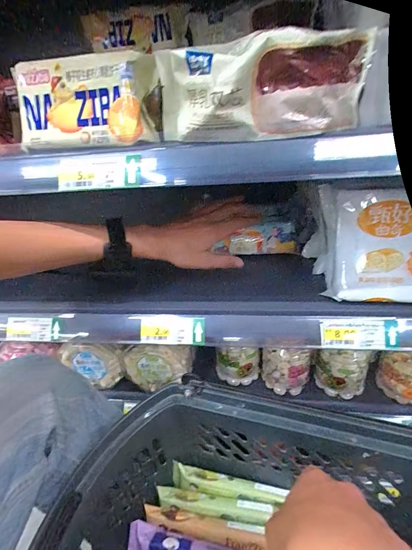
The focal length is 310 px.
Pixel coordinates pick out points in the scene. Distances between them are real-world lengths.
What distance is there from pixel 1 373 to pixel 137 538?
297mm

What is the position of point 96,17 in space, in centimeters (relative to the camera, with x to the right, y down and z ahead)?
(-15.1, -35.5, 42.4)

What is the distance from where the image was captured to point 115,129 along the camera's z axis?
0.351 metres

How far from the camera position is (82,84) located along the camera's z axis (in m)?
0.349

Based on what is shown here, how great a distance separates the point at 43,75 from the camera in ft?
1.136

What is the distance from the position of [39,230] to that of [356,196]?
16.05 inches

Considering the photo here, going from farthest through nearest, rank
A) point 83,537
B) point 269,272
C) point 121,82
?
point 269,272 > point 83,537 > point 121,82

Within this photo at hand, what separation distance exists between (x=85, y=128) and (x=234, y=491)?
1.795 feet

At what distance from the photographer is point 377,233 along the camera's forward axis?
406 millimetres

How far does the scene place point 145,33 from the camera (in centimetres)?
54.4

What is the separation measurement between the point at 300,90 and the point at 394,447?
42.7 centimetres

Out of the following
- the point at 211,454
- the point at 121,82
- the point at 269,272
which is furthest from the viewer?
the point at 269,272

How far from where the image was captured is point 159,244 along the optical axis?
0.427 m

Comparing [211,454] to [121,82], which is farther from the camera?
[211,454]

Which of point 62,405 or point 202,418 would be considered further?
point 202,418

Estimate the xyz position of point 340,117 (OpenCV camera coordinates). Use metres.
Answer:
(0.136, -0.159, 0.311)

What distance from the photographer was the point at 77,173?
36.0cm

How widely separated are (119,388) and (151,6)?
0.644 m

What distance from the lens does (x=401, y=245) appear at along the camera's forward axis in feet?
1.309

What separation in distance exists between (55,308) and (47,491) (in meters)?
0.245

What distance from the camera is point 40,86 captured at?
0.353 meters

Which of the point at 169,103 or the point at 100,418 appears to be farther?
the point at 100,418

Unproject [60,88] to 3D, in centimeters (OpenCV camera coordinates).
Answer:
(-16.9, -21.7, 35.6)
